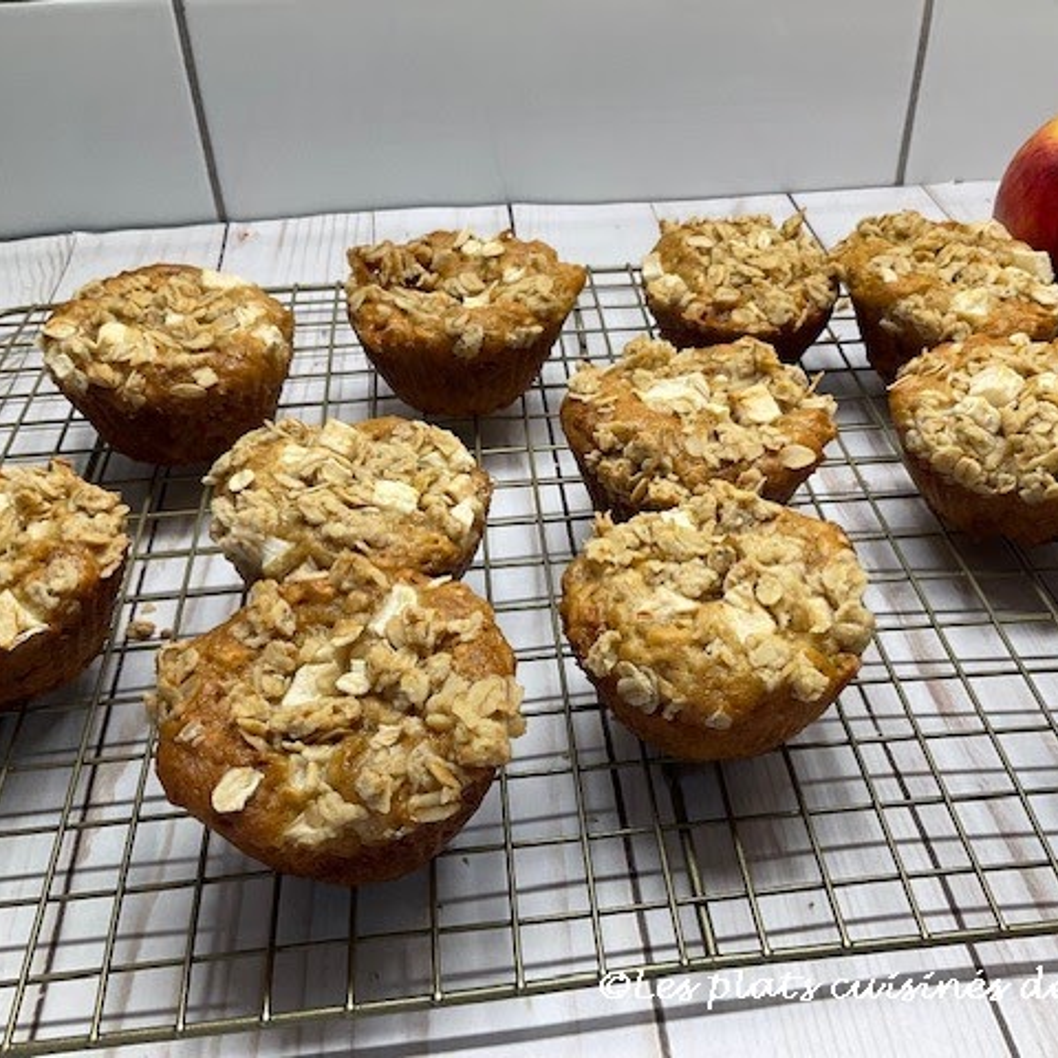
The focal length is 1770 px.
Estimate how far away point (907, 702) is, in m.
0.42
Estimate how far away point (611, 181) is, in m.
0.61
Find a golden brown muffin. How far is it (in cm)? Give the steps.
Pixel: (338, 719)
Edges: (157, 768), (514, 679)
Size in pixels = √((514 - 157)² + (768 - 679)²) = 368 px
True size ≈ 7.8 cm
Distance = focal length · true size / size in pixels = 1770 · 7.8 / 368 = 37.5 cm
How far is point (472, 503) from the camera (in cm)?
43.1
